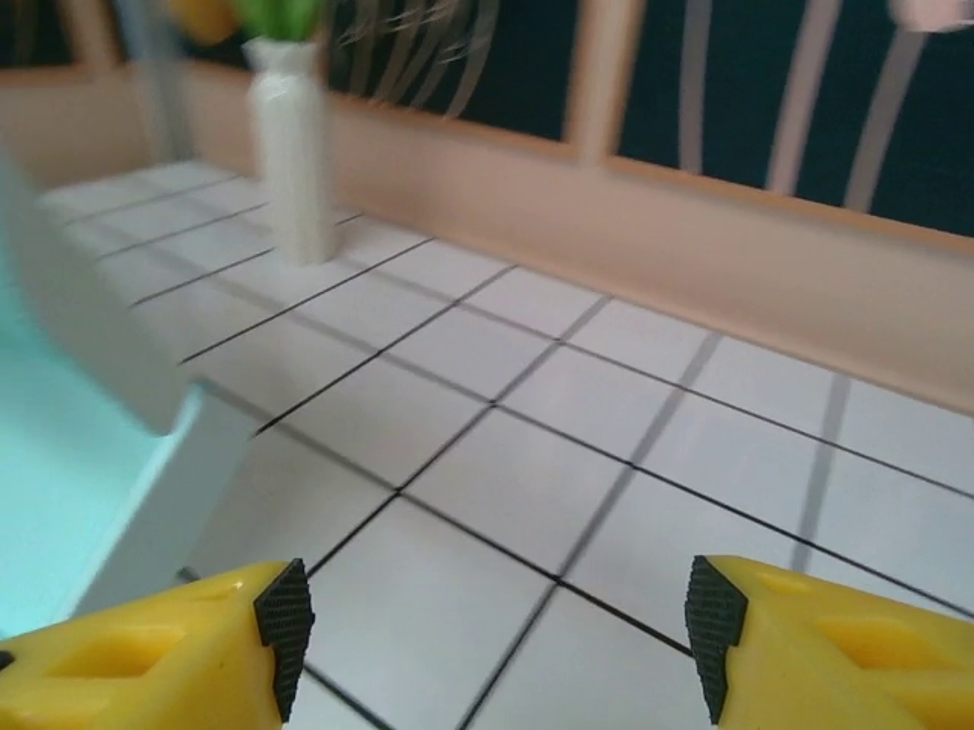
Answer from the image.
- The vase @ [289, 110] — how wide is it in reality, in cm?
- Something like 5.8cm.
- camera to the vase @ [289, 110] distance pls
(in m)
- 0.478m from the camera.
